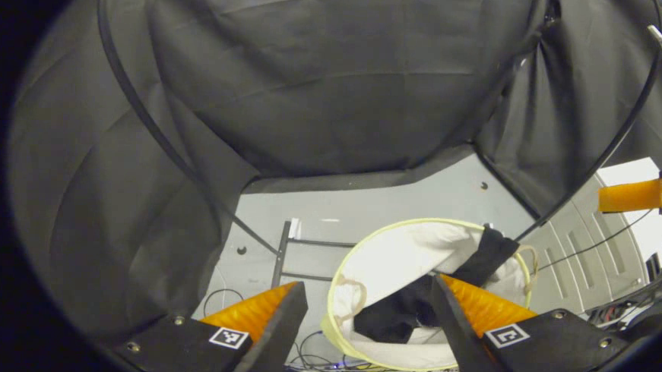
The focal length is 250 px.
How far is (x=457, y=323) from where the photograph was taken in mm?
87

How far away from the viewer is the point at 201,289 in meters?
0.51

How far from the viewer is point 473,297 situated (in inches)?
4.08

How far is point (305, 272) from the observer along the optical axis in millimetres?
506

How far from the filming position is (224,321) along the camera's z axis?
96 mm

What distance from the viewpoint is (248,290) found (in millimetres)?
495

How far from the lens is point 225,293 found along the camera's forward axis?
0.50m

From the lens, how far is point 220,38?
0.35m

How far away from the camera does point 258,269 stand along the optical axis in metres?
0.53
